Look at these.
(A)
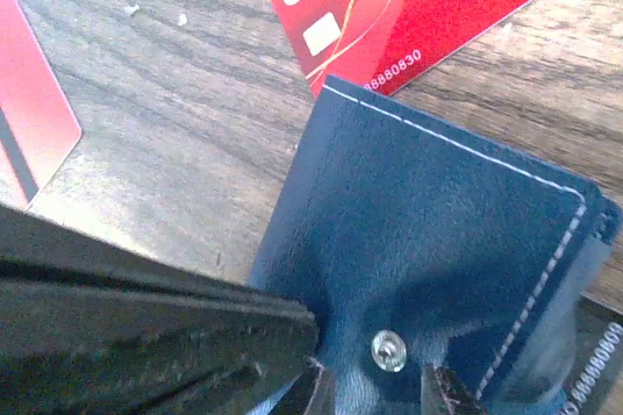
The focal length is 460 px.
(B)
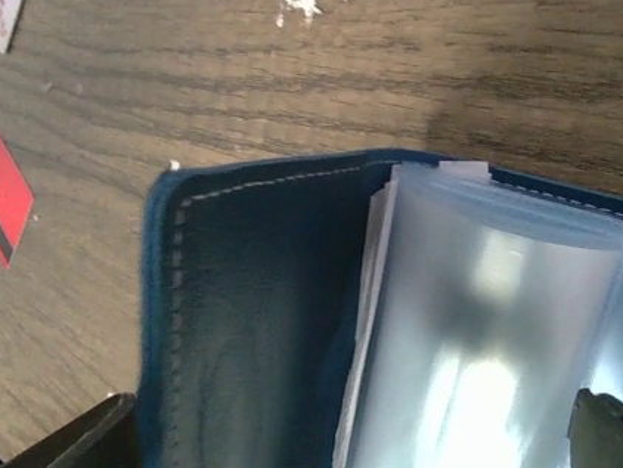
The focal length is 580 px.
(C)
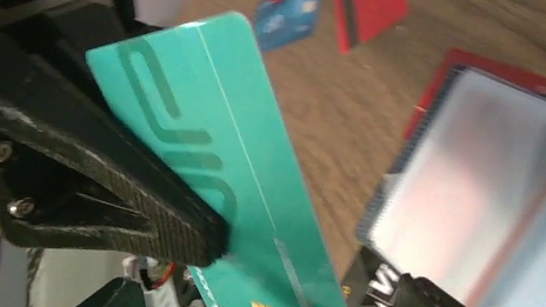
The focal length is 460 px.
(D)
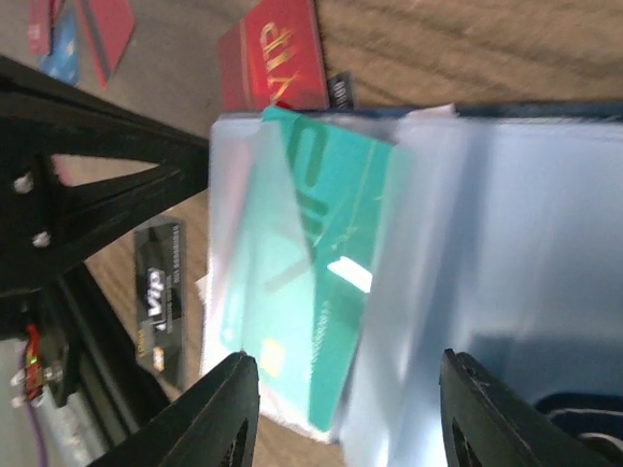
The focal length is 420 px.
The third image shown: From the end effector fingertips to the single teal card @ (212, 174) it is 3.0 cm.
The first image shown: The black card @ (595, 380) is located 5.0 cm from the end effector's fingertips.
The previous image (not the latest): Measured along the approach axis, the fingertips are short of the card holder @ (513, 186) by 8.5 cm.
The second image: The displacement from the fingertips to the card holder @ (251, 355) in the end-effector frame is 1.8 cm to the left, 1.3 cm up and 0.3 cm forward.
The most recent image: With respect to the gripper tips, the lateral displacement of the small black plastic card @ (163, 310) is 9.4 cm to the left.
